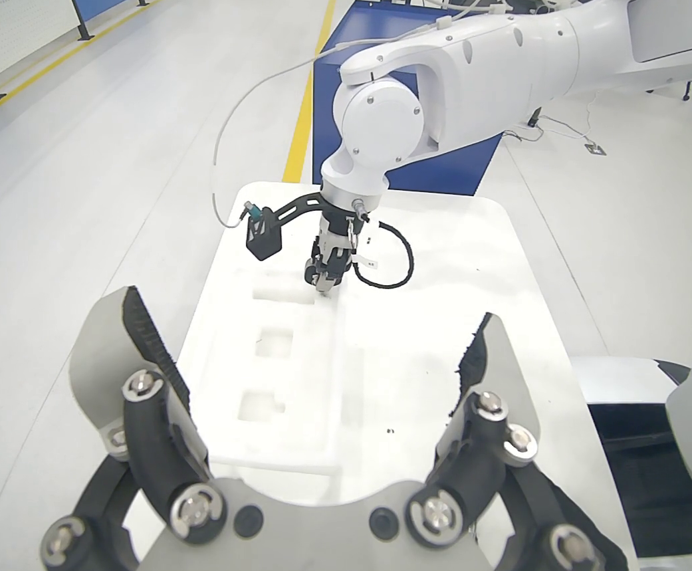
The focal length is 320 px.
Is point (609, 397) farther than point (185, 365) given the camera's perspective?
Yes

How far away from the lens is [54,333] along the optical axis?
3.549ft

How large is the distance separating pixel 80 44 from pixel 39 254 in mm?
3210

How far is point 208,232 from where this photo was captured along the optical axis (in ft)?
4.84

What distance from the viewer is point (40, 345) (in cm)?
104.5

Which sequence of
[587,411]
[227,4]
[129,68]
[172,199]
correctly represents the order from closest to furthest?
[587,411] → [172,199] → [129,68] → [227,4]

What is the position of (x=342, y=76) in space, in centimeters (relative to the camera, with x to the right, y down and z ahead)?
(-0.3, -19.9, 30.5)

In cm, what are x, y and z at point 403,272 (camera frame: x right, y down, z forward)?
(10.5, -2.4, 59.8)

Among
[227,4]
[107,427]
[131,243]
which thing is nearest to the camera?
[107,427]

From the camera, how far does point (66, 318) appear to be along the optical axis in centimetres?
112.4

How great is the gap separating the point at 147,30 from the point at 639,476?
4.99 metres

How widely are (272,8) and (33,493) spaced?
5008 mm

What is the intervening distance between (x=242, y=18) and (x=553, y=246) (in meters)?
4.10

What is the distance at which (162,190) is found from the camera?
5.357ft

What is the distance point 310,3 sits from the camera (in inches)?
156.37

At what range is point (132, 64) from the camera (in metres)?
2.65

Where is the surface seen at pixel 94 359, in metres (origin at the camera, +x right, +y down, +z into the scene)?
(-0.067, 0.020, 0.077)

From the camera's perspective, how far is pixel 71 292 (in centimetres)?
119.8

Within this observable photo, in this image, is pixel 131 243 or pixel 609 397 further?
pixel 131 243

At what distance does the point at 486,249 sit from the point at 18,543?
1409 mm

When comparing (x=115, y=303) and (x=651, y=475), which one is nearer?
(x=115, y=303)

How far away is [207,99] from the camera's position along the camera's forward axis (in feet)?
7.50

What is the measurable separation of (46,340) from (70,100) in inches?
87.97
